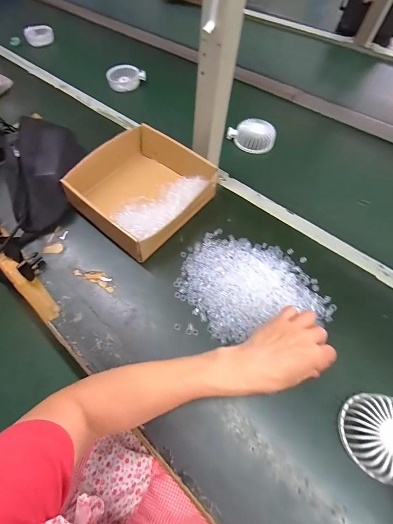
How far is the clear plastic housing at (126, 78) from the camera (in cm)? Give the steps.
Edges: (106, 78), (146, 78)
Real span: about 11.6 cm
Span in the image = 146 - 106 = 40 px
Focal length: about 280 px
Distance = focal length * real span / span in the image = 280 * 11.6 / 40 = 81.2 cm
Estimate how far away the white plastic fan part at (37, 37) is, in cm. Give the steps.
Edges: (24, 36), (54, 36)
Real span: about 10.8 cm
Span in the image = 54 - 24 = 30 px
Distance = focal length * real span / span in the image = 280 * 10.8 / 30 = 100.8 cm
